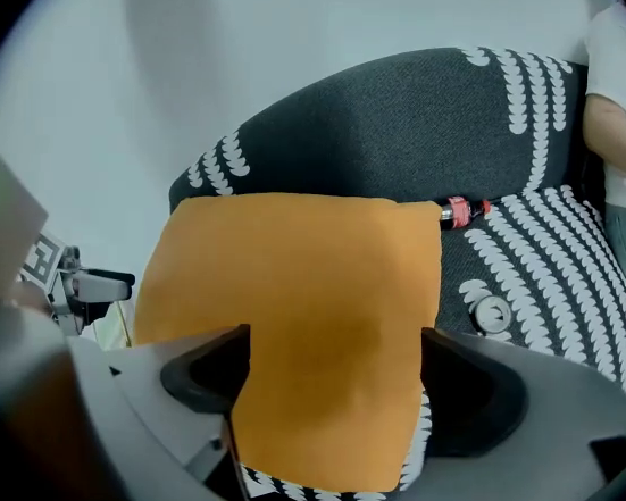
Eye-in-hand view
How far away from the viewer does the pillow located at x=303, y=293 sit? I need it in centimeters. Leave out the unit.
17
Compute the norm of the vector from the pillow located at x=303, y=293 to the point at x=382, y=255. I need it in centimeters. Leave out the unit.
9
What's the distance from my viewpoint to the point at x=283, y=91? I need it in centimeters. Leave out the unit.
24
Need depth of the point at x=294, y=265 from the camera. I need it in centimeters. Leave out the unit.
18
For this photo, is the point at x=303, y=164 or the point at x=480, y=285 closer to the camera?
point at x=480, y=285
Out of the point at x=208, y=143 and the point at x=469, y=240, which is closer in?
point at x=469, y=240
